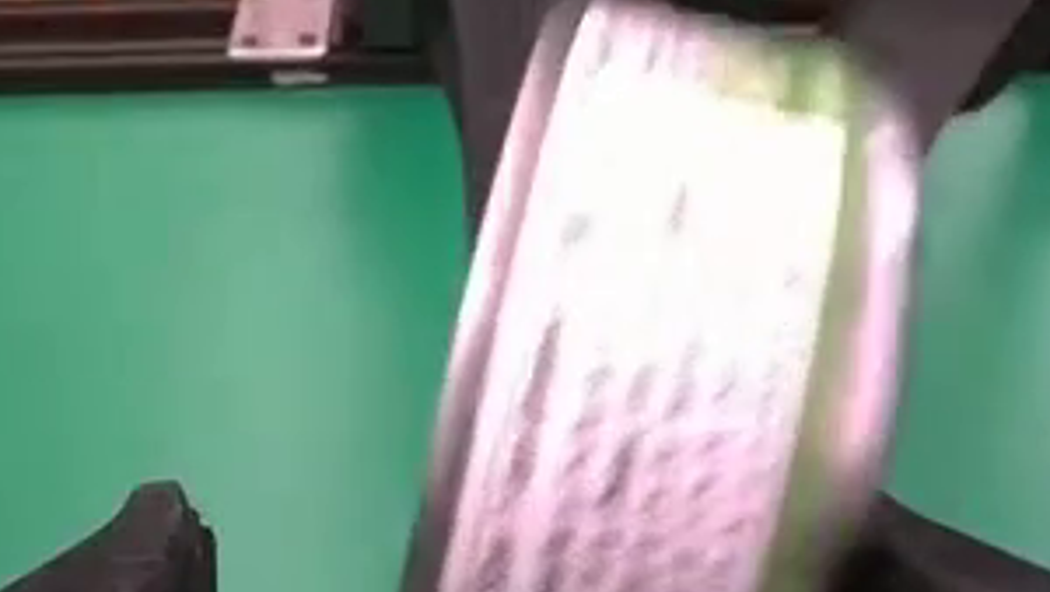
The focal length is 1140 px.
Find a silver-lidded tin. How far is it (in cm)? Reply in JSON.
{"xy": [666, 404], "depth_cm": 8.9}
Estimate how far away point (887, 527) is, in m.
0.093
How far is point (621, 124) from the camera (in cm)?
9.6
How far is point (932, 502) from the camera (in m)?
0.396
